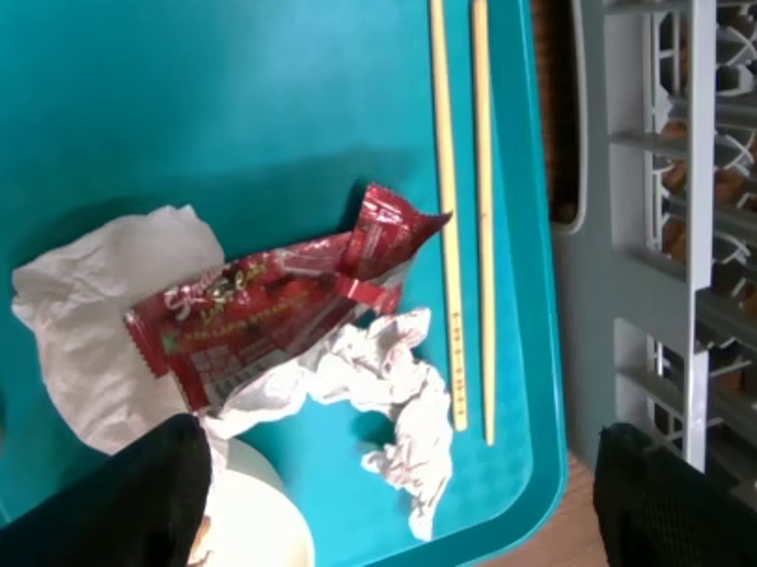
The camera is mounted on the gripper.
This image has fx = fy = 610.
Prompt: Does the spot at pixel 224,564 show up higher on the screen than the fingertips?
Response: no

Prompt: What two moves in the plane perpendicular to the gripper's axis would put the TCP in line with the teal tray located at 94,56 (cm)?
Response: left by 12.4; up by 2.9

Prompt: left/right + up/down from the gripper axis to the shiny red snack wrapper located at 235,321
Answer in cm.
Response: left by 7.0; down by 7.3

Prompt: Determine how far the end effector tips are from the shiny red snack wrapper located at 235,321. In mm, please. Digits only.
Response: 173

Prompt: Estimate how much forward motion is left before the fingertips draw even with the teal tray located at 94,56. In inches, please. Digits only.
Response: 6.9

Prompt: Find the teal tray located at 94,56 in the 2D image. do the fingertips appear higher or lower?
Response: lower

